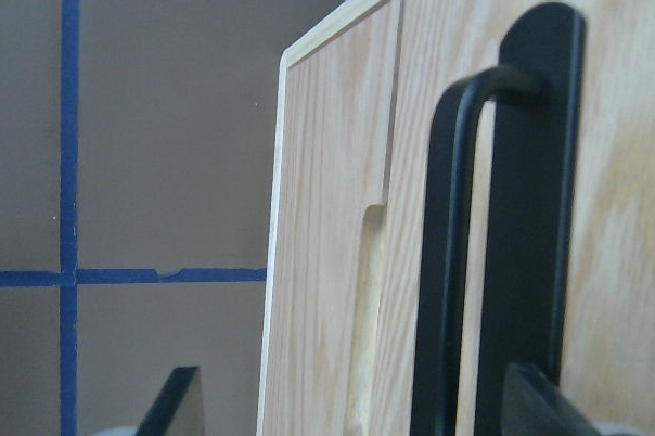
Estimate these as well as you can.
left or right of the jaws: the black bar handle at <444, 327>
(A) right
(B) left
(A) right
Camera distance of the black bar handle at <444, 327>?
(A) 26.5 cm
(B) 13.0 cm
(B) 13.0 cm
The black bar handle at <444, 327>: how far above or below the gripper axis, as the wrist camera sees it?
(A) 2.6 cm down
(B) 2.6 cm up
(B) 2.6 cm up
